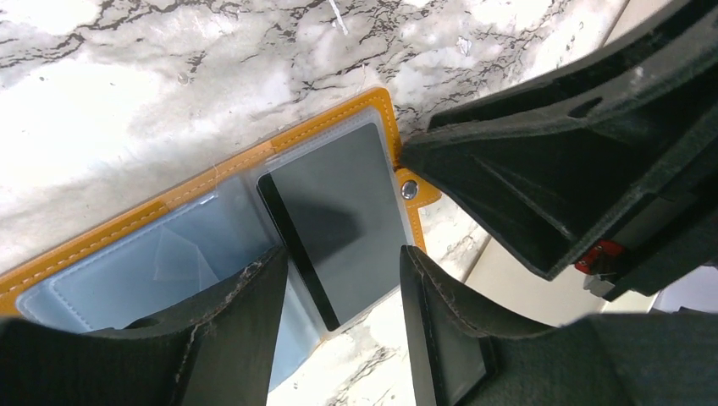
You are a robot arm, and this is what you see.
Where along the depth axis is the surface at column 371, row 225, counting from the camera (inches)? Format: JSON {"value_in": 6.6}
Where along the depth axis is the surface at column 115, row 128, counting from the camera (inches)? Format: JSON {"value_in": 4.3}
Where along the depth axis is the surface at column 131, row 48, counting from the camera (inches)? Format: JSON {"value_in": 4.2}
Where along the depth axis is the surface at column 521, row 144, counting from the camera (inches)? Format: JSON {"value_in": 5.0}
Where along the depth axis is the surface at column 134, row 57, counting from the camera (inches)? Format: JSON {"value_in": 4.2}
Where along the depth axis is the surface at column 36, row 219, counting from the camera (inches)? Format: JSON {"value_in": 4.1}
